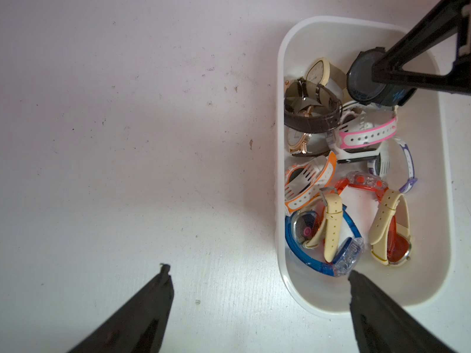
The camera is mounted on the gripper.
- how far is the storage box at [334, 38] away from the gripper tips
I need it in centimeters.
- About 22.2 centimeters.
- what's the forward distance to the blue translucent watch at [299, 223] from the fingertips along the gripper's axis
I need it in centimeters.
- About 10.4 centimeters.
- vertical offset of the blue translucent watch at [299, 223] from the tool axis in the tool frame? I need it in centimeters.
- Down 5.2 centimeters.
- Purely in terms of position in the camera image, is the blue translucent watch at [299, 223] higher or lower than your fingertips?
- Higher.
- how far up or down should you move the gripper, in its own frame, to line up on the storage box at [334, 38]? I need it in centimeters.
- Up 11.2 centimeters.
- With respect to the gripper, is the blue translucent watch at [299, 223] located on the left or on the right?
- Right.
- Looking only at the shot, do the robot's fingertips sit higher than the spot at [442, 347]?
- Yes.
